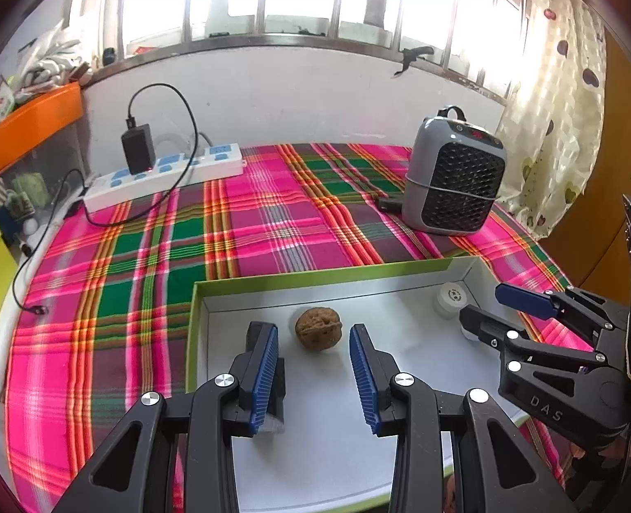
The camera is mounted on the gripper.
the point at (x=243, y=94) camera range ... 388mm.
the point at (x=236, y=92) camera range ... 383mm.
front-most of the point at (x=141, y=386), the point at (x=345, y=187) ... The point at (x=141, y=386).
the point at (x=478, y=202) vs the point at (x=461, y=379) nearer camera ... The point at (x=461, y=379).
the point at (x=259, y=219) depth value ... 262mm.
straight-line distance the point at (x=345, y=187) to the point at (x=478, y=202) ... 175mm.
